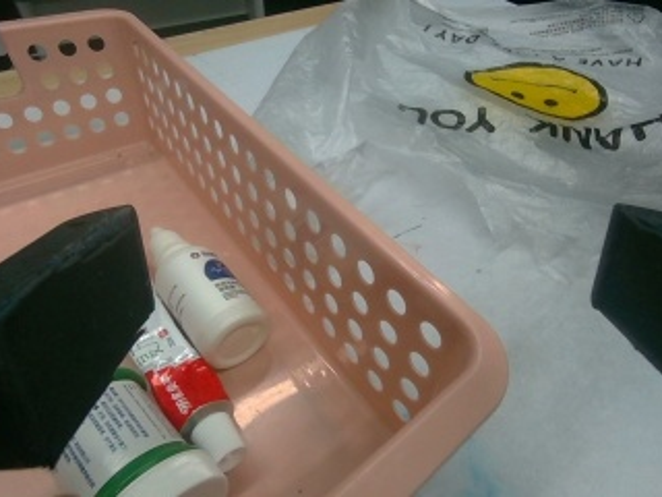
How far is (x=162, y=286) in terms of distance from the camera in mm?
198

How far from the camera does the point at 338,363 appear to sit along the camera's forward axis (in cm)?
19.3

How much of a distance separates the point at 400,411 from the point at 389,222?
12.8 cm

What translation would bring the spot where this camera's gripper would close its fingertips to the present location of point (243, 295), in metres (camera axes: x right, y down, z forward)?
(-0.046, 0.024, 0.080)

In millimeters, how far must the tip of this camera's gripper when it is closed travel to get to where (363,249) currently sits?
37

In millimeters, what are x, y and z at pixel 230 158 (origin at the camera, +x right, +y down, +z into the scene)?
(-45, -41, 207)

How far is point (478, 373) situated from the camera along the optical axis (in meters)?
0.11

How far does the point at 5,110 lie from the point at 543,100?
1.243ft

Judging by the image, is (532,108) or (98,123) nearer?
(98,123)

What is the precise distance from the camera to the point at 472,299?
0.23 m

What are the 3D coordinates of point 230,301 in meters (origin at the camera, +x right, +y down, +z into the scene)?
(-0.040, 0.021, 0.183)

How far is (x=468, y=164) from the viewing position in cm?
30.5

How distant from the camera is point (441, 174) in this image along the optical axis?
29.7cm

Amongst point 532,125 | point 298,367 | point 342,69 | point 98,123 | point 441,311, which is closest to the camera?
point 441,311

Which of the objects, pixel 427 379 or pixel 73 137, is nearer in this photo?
pixel 427 379

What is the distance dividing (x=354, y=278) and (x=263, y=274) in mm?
82

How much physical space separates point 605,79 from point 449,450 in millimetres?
435

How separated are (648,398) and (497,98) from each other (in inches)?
10.37

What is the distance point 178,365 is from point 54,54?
19.5cm

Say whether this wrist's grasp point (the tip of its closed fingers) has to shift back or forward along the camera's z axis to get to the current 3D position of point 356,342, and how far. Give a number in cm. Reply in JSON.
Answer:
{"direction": "forward", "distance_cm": 6.4}

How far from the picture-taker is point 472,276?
0.24m

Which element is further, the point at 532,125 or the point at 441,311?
the point at 532,125

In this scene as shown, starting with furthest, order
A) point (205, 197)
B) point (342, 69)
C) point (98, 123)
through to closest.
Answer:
point (342, 69)
point (98, 123)
point (205, 197)

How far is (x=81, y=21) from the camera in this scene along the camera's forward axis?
25.3 centimetres

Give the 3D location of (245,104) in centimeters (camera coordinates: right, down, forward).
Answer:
(-6.8, -11.4, 35.9)

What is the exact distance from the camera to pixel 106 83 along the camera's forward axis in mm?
276

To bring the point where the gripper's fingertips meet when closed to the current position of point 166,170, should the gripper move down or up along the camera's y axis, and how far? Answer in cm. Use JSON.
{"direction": "up", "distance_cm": 4.5}
